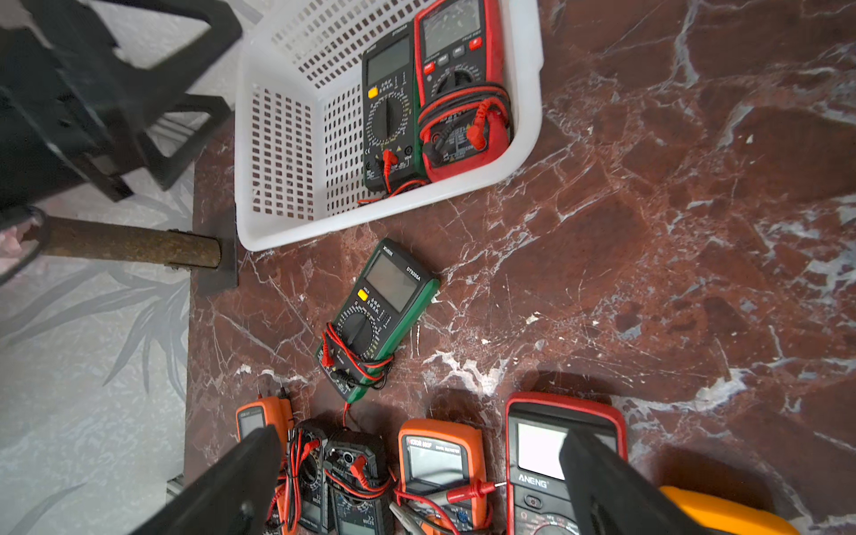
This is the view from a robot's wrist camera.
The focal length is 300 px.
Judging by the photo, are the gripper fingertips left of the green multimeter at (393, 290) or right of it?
Right
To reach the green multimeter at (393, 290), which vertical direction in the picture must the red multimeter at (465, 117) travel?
Down
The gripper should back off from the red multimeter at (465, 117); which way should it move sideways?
Left
